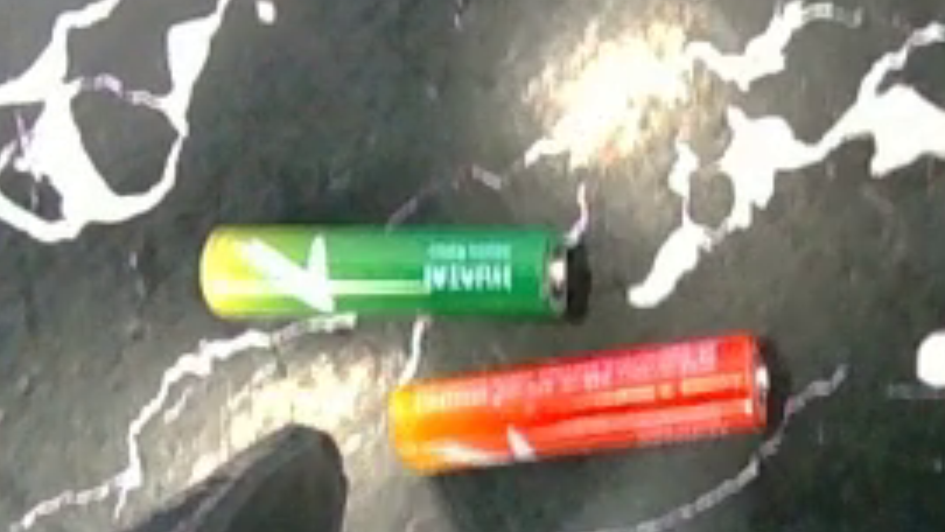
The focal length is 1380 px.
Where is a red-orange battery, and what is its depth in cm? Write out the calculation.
Position in the image: (680, 390)
Endpoints: (394, 429), (769, 380)
Apparent span = sqrt((769 - 394)^2 + (429 - 380)^2) = 378 px
Physical span: about 4.3 cm
Depth = focal length * physical span / apparent span = 1380 * 4.3 / 378 = 15.7 cm
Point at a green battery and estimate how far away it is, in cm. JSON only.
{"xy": [260, 267], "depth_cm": 16.0}
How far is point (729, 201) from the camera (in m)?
0.158
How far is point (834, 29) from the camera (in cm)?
15.4
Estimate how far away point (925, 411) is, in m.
0.154
